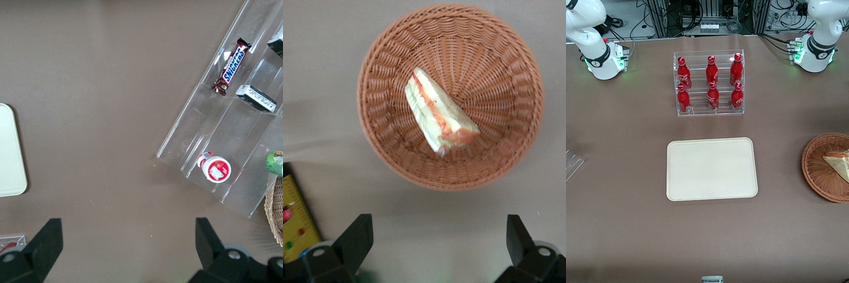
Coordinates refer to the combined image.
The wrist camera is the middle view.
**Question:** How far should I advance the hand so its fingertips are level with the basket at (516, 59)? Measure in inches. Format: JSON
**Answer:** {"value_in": 8.3}

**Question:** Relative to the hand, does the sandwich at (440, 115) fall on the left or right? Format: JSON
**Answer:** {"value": "left"}

